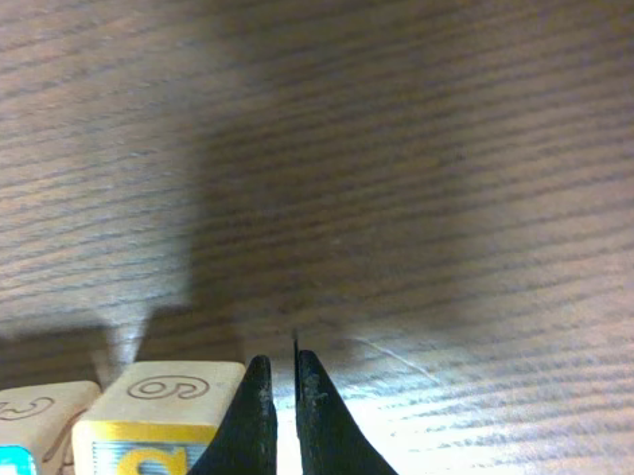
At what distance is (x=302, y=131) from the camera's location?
10.5 cm

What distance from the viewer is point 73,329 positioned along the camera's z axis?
0.353 feet

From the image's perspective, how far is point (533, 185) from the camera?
10.8cm

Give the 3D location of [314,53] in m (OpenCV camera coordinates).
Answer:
(-0.001, -0.044, 0.103)

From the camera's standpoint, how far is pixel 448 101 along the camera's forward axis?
105 mm

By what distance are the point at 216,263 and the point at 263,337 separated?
0.072 ft

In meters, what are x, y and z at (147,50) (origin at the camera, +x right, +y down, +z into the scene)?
(-0.041, -0.045, 0.102)

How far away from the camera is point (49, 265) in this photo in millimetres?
106

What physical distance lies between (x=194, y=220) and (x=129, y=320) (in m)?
0.031

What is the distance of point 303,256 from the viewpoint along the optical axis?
0.353ft

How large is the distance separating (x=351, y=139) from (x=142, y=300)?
0.066 meters

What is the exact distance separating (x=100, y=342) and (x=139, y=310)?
0.014m

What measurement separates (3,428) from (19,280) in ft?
0.122

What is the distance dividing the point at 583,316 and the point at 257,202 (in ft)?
0.274

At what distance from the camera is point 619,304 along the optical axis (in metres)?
0.111

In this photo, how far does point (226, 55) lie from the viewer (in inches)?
4.03

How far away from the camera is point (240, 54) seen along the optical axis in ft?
0.336

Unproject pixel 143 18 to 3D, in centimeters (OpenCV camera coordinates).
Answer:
(-4.2, -5.3, 10.1)
